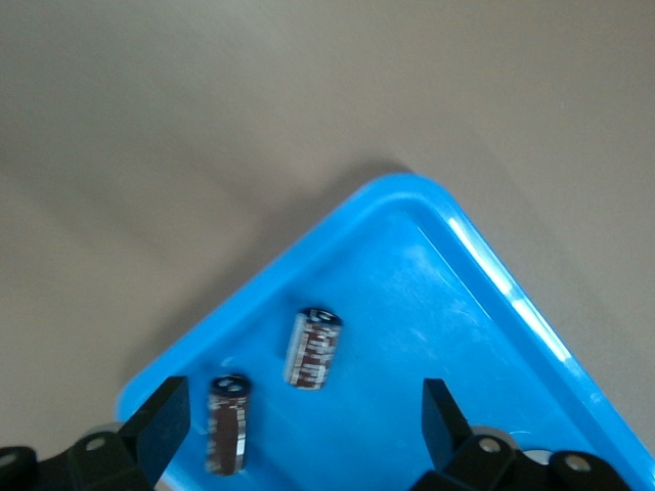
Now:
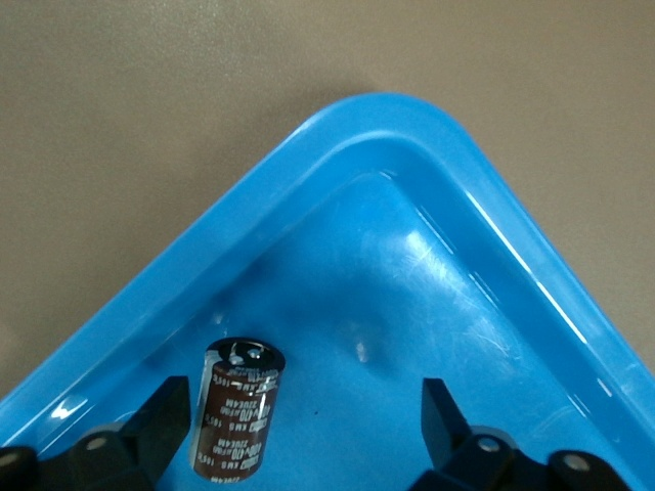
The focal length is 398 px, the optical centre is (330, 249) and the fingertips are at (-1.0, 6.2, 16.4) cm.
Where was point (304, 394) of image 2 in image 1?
[351, 345]
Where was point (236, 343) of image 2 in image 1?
[313, 310]
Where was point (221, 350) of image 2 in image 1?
[306, 313]
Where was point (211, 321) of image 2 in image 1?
[297, 298]
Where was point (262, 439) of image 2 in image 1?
[329, 366]
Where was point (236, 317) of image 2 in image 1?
[313, 296]
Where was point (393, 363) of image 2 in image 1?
[407, 328]
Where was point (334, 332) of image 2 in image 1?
[370, 307]
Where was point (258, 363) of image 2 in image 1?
[327, 321]
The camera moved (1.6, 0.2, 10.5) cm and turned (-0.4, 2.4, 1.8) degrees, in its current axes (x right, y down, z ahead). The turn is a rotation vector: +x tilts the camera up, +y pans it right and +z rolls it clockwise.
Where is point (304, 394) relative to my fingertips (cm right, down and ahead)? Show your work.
Same point in image 1: (351, 345)
Lens distortion: small
Corrected for the turn = (351, 345) rotated by (0.4, -2.4, -1.8) degrees = (337, 341)
Shift in y = 341 - 394 = -53 px
Pixels from centre = 341 - 249 = 92 px
Depth = (focal length × move down - pixels from centre × move ahead) / shift = (398 × 0.2 - 92 × 10.5) / (-53) = (79.6 - 966) / (-53) = -886.4 / (-53) = 16.7 cm
Right of the camera = (x - centre x) × depth / focal length = (304 - 330) × 16.7 / 398 = -1.1 cm
Down from the camera = (y - centre y) × depth / focal length = (394 - 249) × 16.7 / 398 = 6.1 cm
Offset = (right, down, depth) - fingertips = (-1.1, 6.1, 16.7) - (-1.0, 6.2, 16.4) = (-0.1, -0.1, 0.3) cm
Between the fingers? yes
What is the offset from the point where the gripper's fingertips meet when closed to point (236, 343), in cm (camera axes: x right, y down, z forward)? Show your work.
Same point in image 1: (313, 310)
Lens distortion: small
Corrected for the turn = (313, 310) rotated by (0.4, -2.4, -1.8) degrees = (298, 308)
Shift in x = 298 - 236 = 62 px
Pixels from centre = 298 - 330 = -32 px
Depth = (focal length × move right - pixels from centre × move ahead) / shift = (398 × 1.6 - (-32) × 10.5) / 62 = (636.8 - (-336)) / 62 = 972.8 / 62 = 15.7 cm
Right of the camera = (x - centre x) × depth / focal length = (236 - 330) × 15.7 / 398 = -3.7 cm
Down from the camera = (y - centre y) × depth / focal length = (343 - 249) × 15.7 / 398 = 3.7 cm
Offset = (right, down, depth) - fingertips = (-3.7, 3.7, 15.7) - (-1.0, 6.2, 16.4) = (-2.7, -2.5, -0.7) cm
Between the fingers? no
